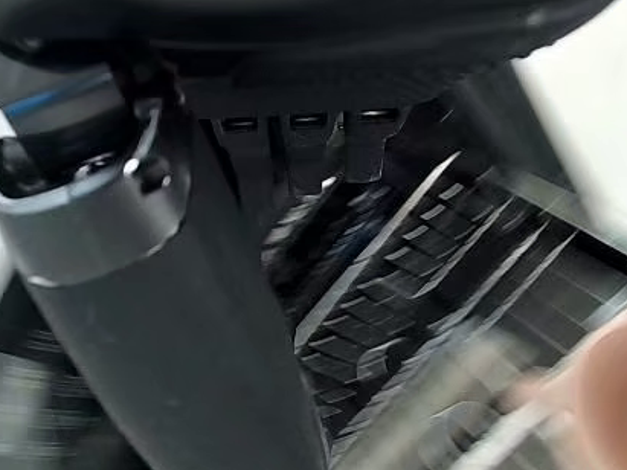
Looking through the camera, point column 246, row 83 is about 0.060 metres away.
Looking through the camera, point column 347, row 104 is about 0.069 metres away.
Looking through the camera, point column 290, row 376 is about 0.080 metres away.
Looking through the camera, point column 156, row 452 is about 0.075 metres away.
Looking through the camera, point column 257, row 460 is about 0.082 metres away.
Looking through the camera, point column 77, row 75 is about 0.050 metres away.
